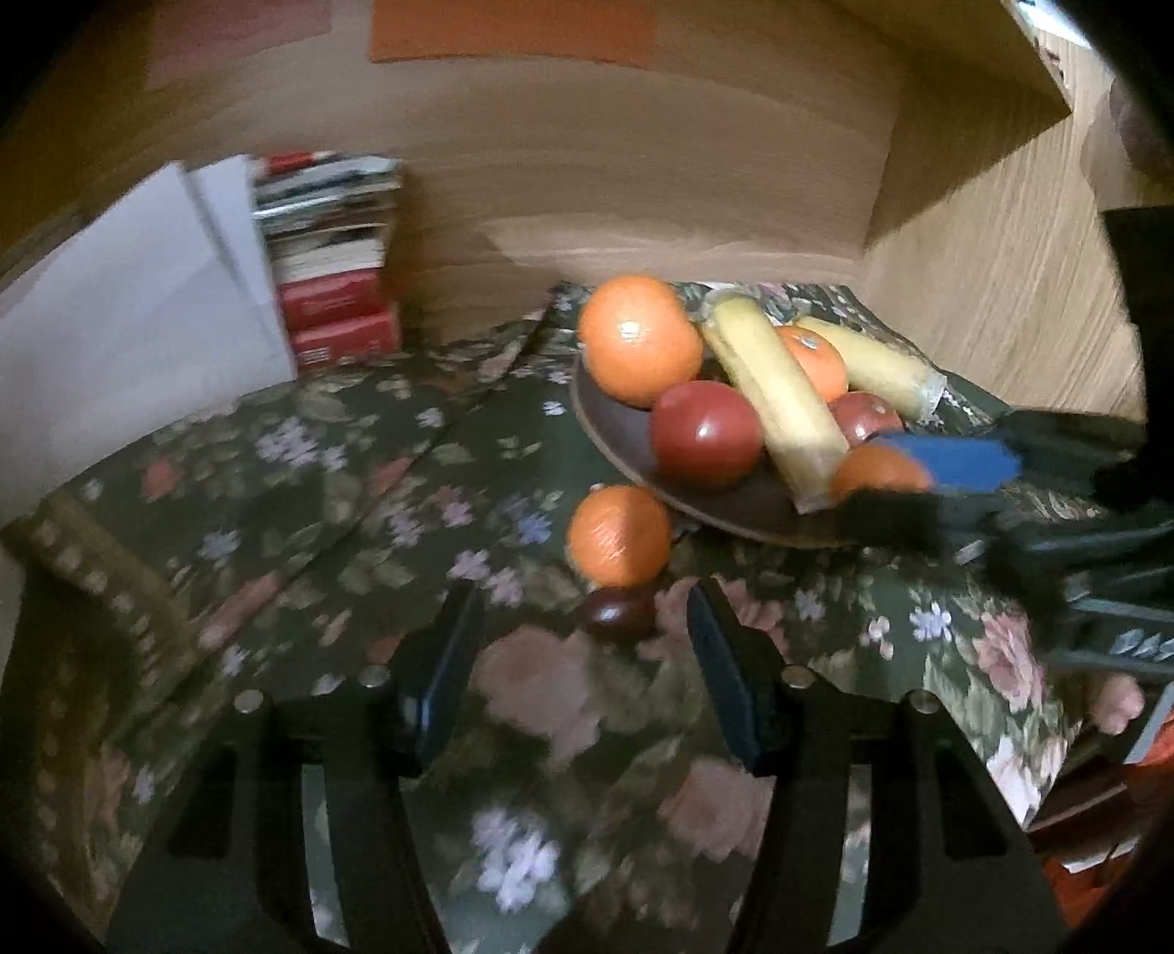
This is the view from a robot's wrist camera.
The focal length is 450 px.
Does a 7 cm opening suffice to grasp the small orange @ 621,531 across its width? Yes
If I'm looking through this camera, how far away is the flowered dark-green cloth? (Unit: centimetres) 15.6
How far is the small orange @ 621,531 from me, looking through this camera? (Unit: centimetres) 15.1
